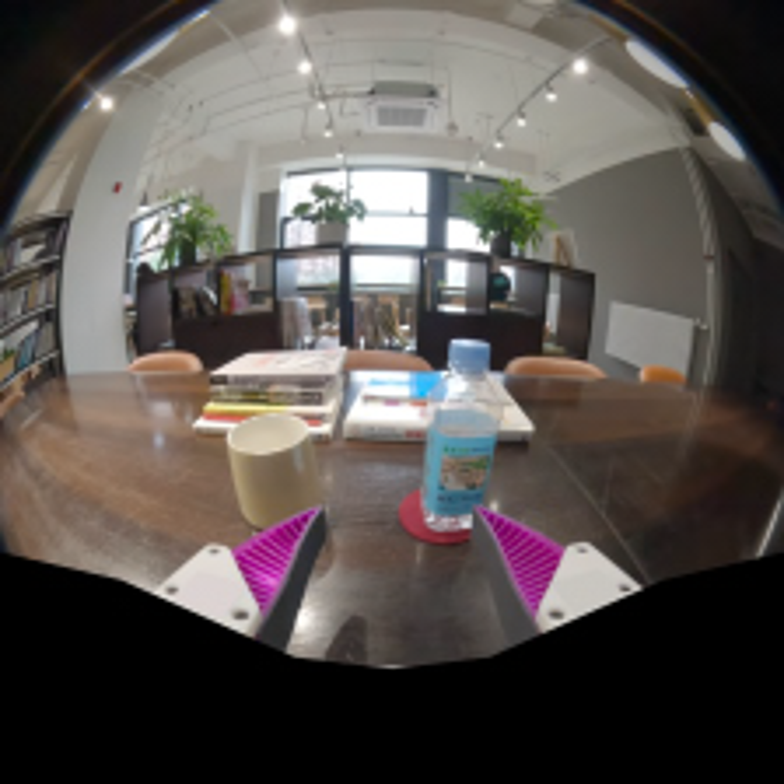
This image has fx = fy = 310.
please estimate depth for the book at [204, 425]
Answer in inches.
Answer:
Approximately 16.7 in
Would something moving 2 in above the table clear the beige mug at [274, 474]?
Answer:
No
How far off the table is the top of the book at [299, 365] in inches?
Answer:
Approximately 3.2 in
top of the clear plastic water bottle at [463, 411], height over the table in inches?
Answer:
Approximately 6.7 in
